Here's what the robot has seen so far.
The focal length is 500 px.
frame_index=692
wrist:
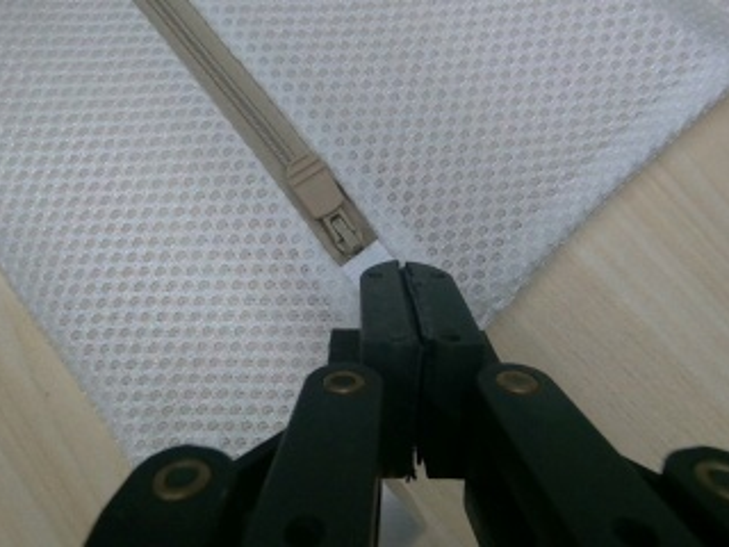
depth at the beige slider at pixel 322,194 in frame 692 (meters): 0.136
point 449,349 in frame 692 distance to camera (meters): 0.067
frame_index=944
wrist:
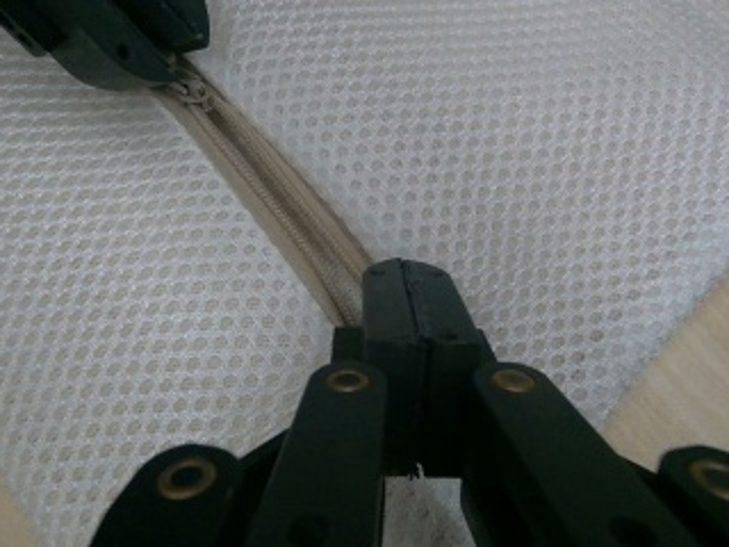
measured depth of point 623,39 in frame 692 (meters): 0.143
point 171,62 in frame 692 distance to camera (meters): 0.143
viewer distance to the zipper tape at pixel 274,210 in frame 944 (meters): 0.112
